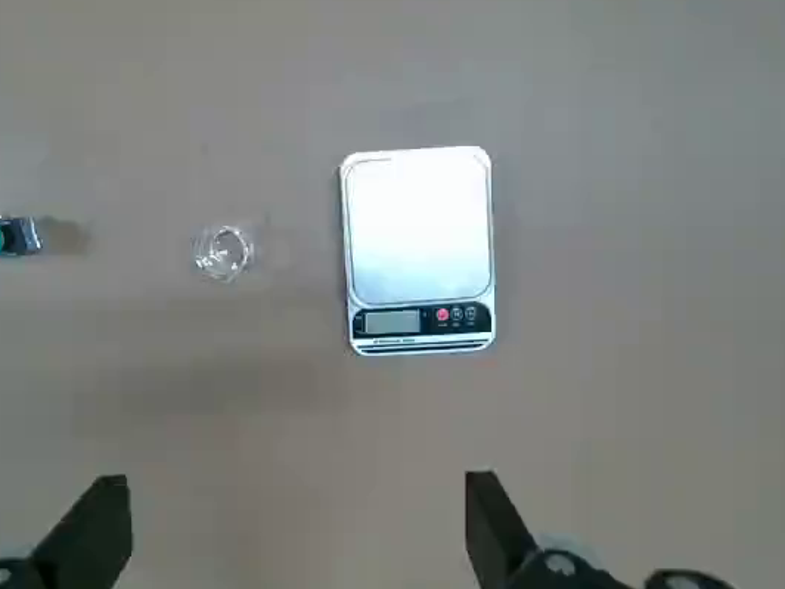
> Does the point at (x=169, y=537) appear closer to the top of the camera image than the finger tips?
no
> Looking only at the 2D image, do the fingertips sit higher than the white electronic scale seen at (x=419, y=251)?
no
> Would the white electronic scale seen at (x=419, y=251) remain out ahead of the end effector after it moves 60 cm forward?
no
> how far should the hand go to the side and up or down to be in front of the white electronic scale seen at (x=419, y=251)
9.1 cm to the right, then 3.1 cm up
